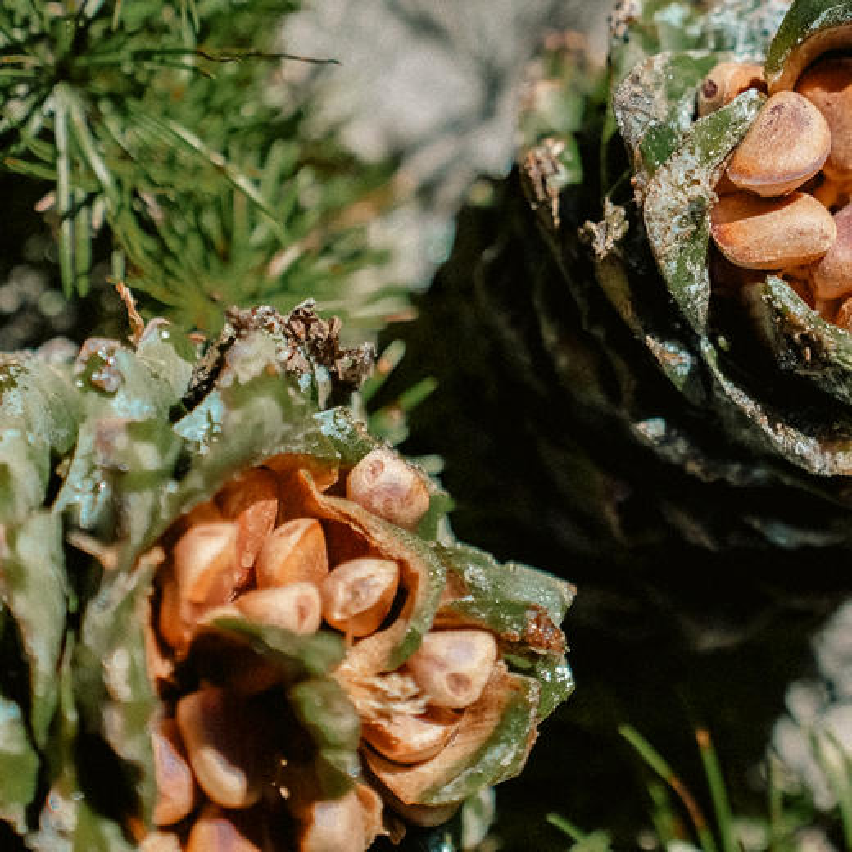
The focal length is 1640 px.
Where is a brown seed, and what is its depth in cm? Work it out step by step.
Location: (772, 230)
Endpoints: (711, 228), (836, 233)
Apparent span = √((836 - 711)² + (233 - 228)²) = 125 px
Real span ≈ 1.2 cm
Depth = focal length · real span / apparent span = 1640 · 1.2 / 125 = 15.7 cm
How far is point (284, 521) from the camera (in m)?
0.15
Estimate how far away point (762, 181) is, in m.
0.15
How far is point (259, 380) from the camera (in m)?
0.14
